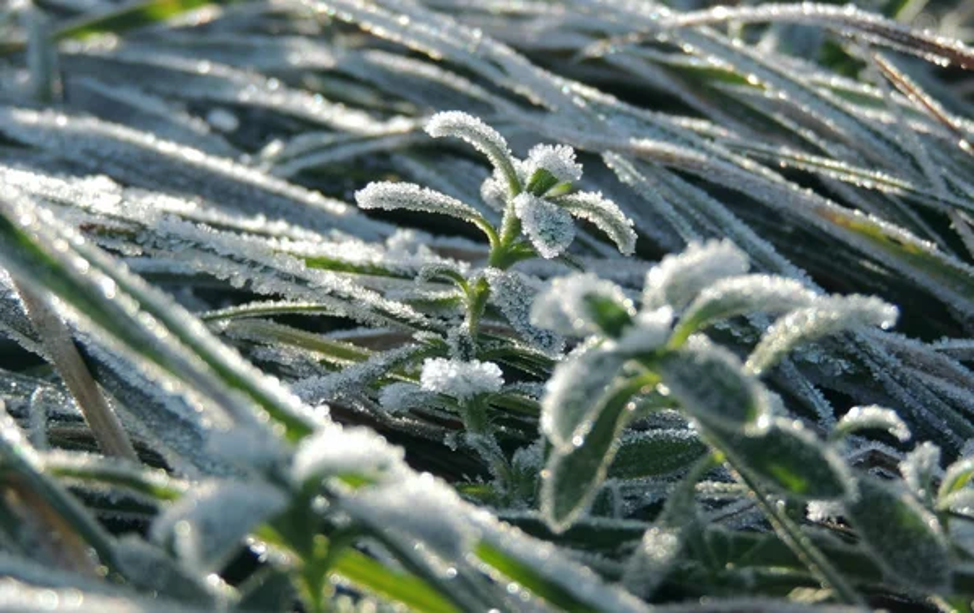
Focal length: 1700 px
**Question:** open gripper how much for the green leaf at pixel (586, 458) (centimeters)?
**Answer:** approximately 0.5cm

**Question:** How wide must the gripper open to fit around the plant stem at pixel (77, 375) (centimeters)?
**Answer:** approximately 0.3cm

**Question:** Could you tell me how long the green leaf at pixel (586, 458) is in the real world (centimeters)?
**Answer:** approximately 1.6cm

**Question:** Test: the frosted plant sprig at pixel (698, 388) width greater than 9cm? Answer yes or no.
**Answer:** no

